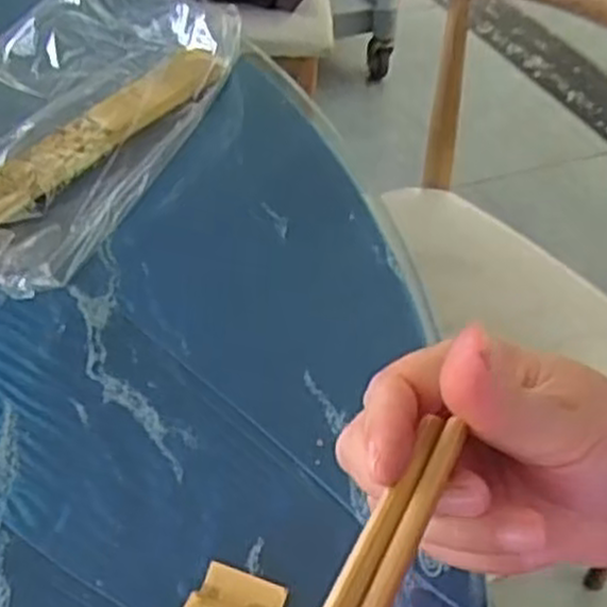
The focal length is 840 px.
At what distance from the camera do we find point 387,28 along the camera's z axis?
1.99m

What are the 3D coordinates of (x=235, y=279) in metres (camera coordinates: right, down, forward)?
(-0.035, -0.013, 0.436)

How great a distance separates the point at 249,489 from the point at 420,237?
2.053 feet

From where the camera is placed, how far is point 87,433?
361 mm

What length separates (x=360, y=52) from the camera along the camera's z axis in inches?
78.70

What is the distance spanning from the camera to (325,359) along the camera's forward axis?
0.39m

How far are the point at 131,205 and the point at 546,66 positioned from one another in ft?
5.95

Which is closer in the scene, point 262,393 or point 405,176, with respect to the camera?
point 262,393

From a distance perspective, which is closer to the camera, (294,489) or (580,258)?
(294,489)

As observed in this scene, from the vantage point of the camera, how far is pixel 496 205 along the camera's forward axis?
1716 mm

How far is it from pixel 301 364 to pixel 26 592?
15.4cm

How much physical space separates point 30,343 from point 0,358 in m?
0.01

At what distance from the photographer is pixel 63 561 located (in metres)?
0.32

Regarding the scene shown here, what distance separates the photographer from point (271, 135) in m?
0.54

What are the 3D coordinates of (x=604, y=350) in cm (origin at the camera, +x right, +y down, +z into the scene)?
(28.6, 4.4, 82.5)

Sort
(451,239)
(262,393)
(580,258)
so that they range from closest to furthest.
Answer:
1. (262,393)
2. (451,239)
3. (580,258)

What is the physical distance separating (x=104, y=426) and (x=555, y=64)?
196.0 cm

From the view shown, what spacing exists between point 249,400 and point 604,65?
194.5 cm

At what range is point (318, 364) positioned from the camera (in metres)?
0.39

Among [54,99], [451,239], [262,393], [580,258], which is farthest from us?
[580,258]

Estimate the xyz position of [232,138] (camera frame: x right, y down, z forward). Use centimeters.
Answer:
(-4.7, -10.9, 55.5)

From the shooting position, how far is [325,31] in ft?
4.30

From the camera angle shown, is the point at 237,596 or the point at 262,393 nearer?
the point at 237,596
